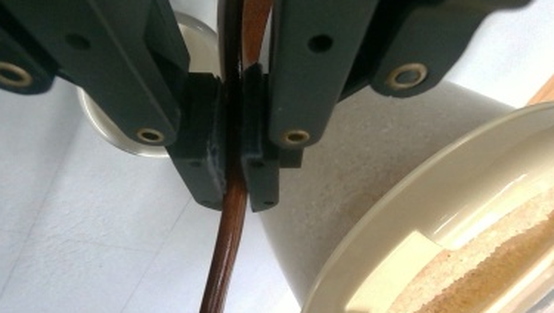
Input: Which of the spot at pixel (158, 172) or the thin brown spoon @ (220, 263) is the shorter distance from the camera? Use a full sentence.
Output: Comparing the spot at pixel (158, 172) with the thin brown spoon @ (220, 263), the nearer to the camera is the thin brown spoon @ (220, 263).
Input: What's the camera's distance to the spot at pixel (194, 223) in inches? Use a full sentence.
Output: The spot at pixel (194, 223) lies at roughly 10 in from the camera.
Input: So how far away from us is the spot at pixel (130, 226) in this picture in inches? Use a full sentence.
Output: From where the picture was taken, the spot at pixel (130, 226) is about 9 in away.
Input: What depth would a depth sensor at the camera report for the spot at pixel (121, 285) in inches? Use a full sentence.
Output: Along the camera's viewing axis, the spot at pixel (121, 285) is 11 in out.
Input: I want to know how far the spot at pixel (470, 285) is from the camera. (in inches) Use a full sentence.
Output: The spot at pixel (470, 285) lies at roughly 9 in from the camera.
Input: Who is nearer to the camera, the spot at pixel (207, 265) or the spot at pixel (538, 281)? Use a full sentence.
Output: Between the spot at pixel (207, 265) and the spot at pixel (538, 281), the one closer to the camera is the spot at pixel (538, 281).
